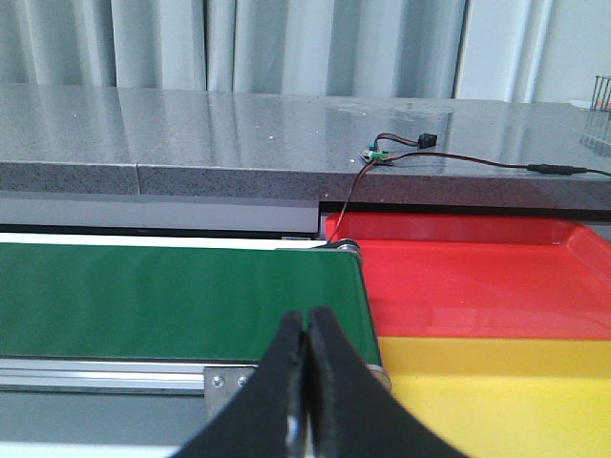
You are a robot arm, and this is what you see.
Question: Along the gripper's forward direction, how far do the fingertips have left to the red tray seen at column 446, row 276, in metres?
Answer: About 0.369 m.

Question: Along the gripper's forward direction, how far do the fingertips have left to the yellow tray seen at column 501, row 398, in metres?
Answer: About 0.189 m.

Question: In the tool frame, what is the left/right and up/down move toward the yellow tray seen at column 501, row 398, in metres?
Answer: You'd move 0.145 m right and 0.181 m down.

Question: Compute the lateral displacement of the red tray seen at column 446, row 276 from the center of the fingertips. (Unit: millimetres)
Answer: 153 mm right, more or less.

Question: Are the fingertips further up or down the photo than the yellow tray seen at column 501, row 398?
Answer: In the photo, the fingertips appear further up.

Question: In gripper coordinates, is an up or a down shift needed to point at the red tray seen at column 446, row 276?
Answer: You'd move down.

